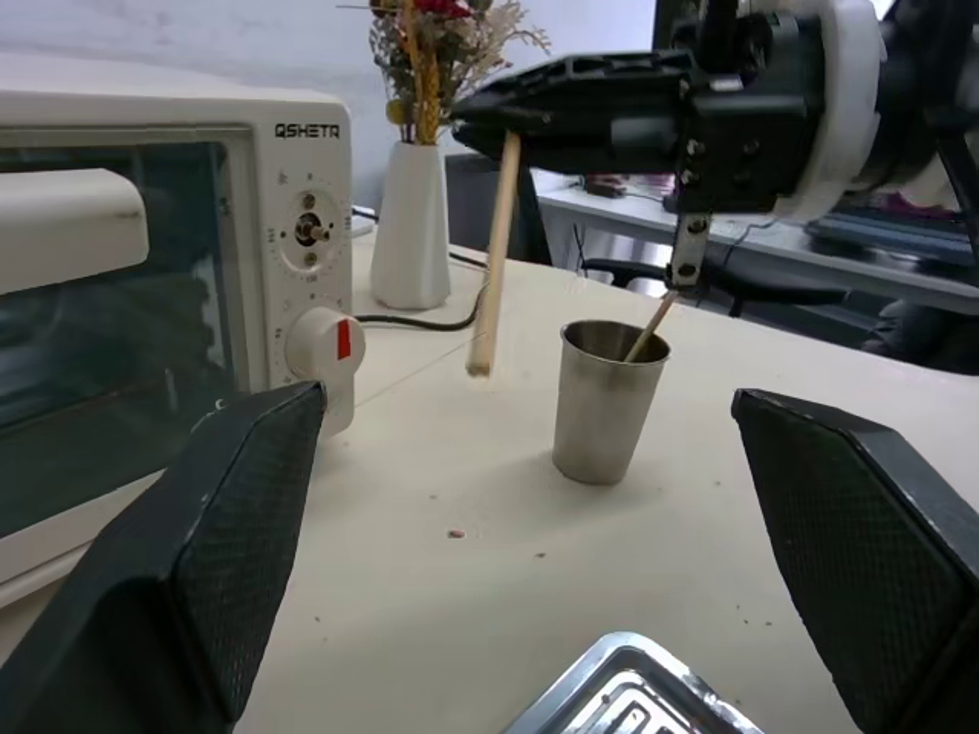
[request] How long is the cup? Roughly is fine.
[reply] 4 in
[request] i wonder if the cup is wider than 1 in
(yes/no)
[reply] yes
